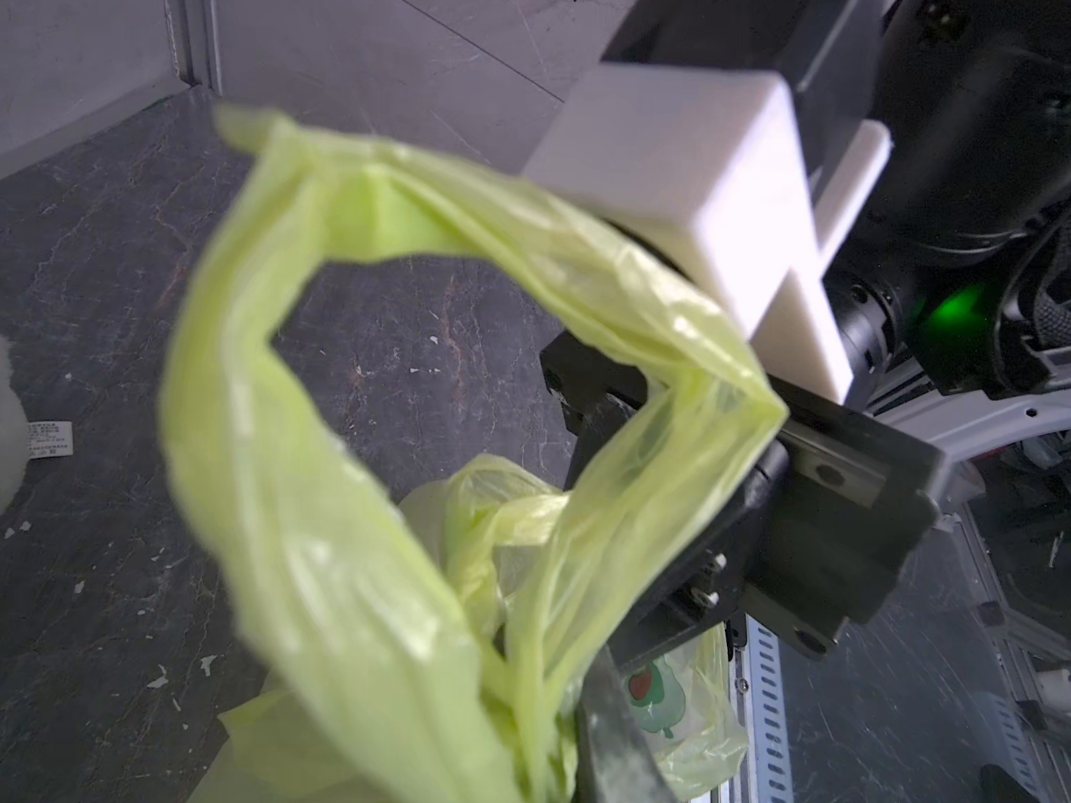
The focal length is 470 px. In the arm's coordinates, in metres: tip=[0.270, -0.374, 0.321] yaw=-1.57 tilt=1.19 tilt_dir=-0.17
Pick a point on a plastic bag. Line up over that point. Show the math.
Plastic bag: pixel (446, 719)
Going straight down, the gripper lands at: (369, 754)
Offset right in the image: about -0.025 m (as if seen from straight overhead; perspective puts the point's pixel right of the landing spot)
Offset up in the image: about -0.015 m (as if seen from straight overhead; perspective puts the point's pixel above the landing spot)
Image right, in the arm's axes = (cos(yaw), sin(yaw)) = (cos(-1.57), sin(-1.57)) = (0.001, -1.000)
Image up, in the arm's axes = (-sin(yaw), cos(yaw)) = (1.000, 0.001)
Move = offset right * image right + offset up * image up = -0.025 * (0.001, -1.000) + (-0.015) * (1.000, 0.001) = (-0.015, 0.025) m
Target = tip + move = (0.270, -0.374) + (-0.015, 0.025) = (0.255, -0.349) m
Distance to move = sqrt((-0.015)^2 + 0.025^2) = 0.029 m
Lined up before moving (within 0.02 m)? 0.029 >= 0.02, so no
